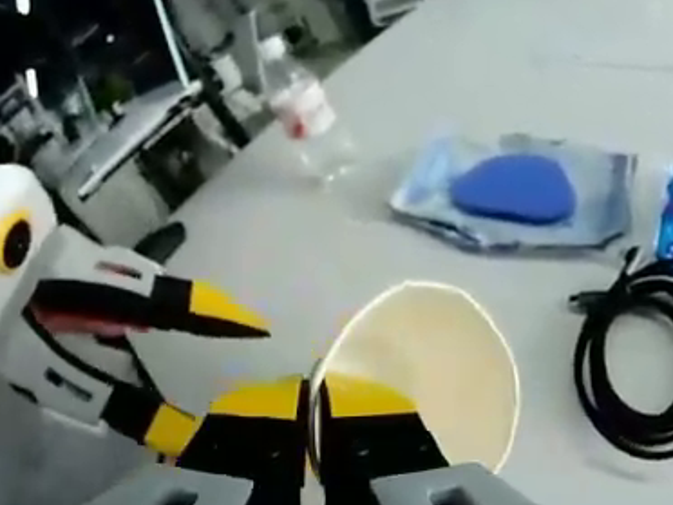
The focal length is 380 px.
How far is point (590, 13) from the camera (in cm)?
45.2
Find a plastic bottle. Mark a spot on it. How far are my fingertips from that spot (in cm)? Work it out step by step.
Where the fingertips would meet: at (331, 360), depth ≈ 12.8 cm
Plastic bottle: at (295, 96), depth ≈ 38.8 cm
Forward = object depth − fingertip depth = 38.8 − 12.8 = 26.0 cm
Right of the fingertips ≈ -1.5 cm
Down from the fingertips ≈ -16.7 cm
Straight-line distance = √(forward² + right² + down²) = √(26.0² + (-1.5)² + (-16.7)²) = 30.9 cm
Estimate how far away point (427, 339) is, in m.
0.118
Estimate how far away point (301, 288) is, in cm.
33.2
